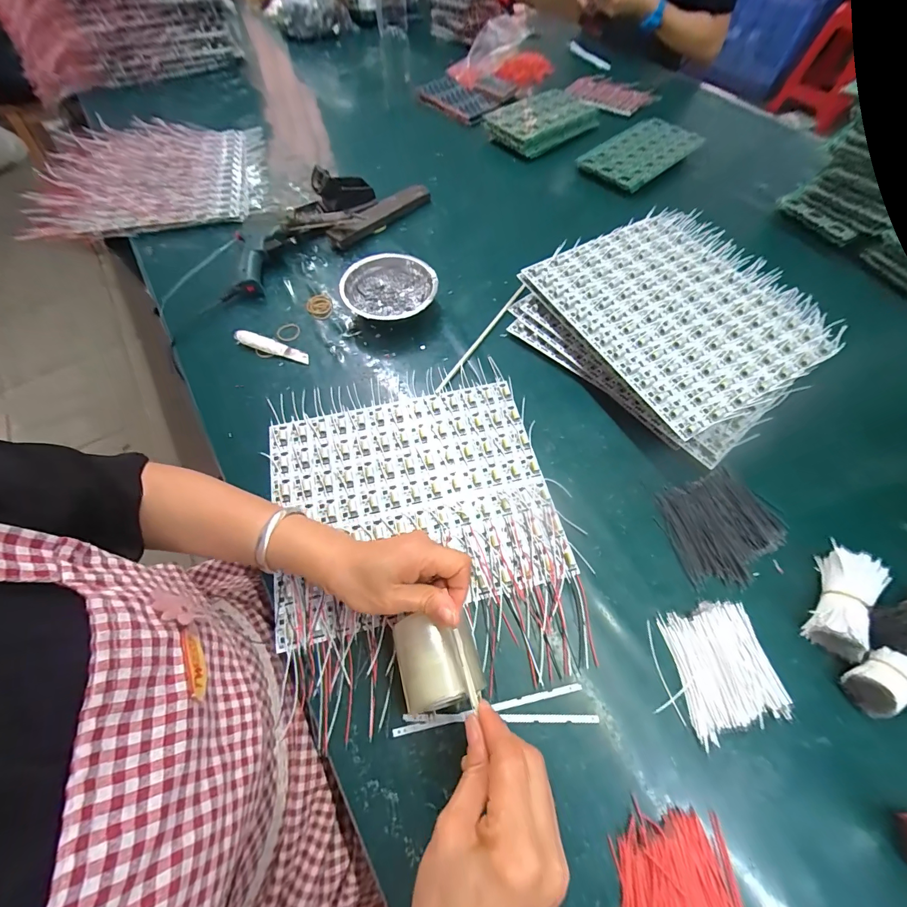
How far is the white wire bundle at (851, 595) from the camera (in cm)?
35.2
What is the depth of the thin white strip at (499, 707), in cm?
32.1
